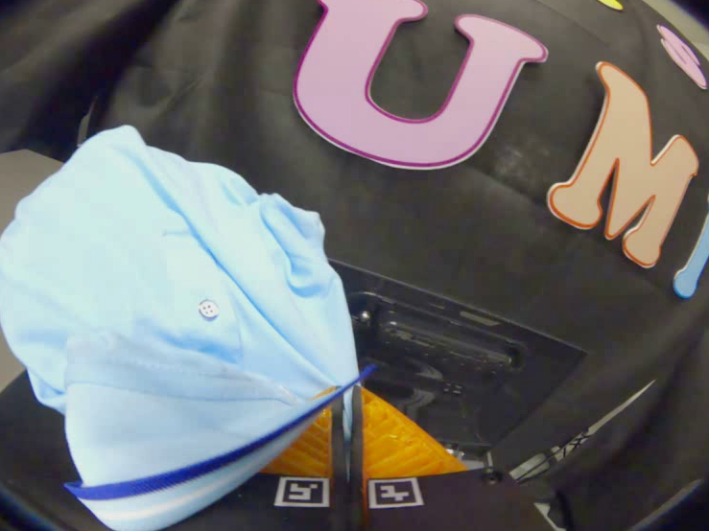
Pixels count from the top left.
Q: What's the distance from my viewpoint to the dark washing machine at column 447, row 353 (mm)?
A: 242 mm.
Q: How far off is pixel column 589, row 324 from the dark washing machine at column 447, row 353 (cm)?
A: 39.8 cm.
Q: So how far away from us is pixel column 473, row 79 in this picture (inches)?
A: 11.9 in.
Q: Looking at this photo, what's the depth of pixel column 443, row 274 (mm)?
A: 434 mm.
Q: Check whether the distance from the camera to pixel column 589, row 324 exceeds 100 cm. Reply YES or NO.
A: NO.
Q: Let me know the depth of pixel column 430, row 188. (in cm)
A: 38.2 cm.
